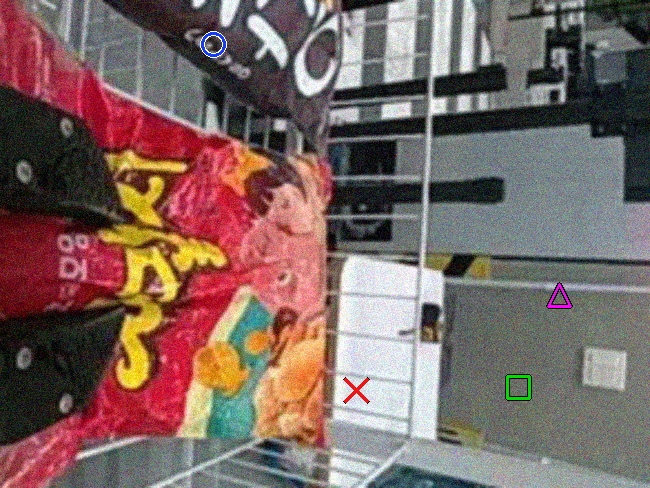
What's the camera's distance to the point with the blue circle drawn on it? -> Looks like 0.7 feet.
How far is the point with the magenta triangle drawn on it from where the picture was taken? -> 6.1 feet from the camera.
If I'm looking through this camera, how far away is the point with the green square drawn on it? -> I'd estimate 6.2 feet.
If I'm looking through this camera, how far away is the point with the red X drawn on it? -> 3.0 feet from the camera.
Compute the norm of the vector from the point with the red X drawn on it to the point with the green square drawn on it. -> 3.9 feet or so.
